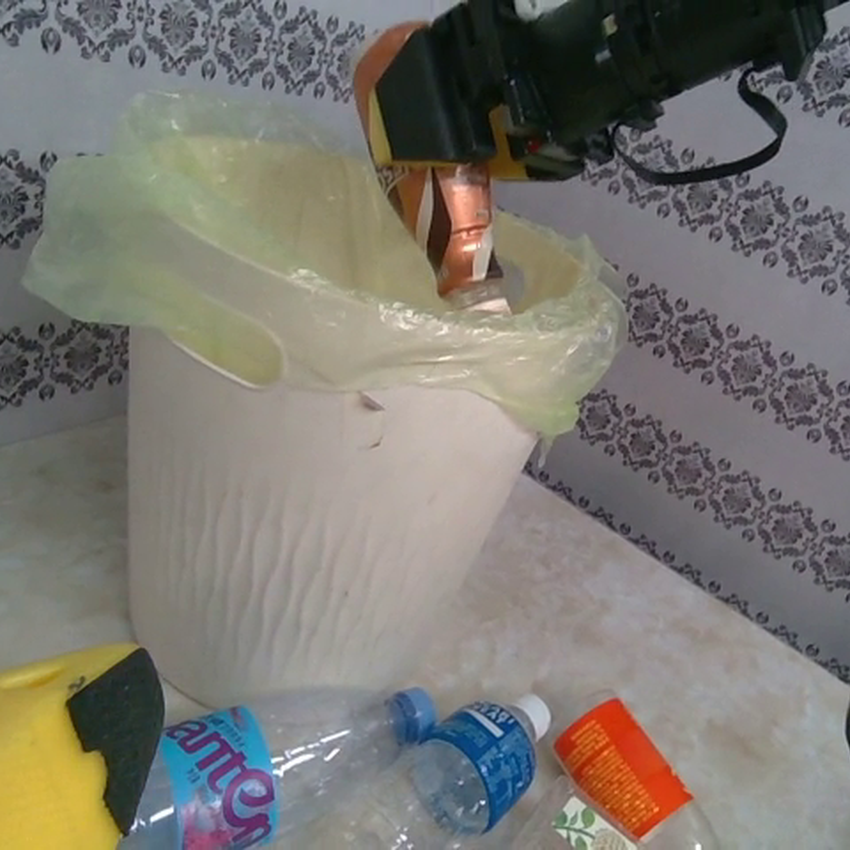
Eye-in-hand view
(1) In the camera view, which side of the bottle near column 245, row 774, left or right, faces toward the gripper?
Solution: Right
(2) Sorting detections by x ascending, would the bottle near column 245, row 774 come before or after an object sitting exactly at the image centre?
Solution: Before
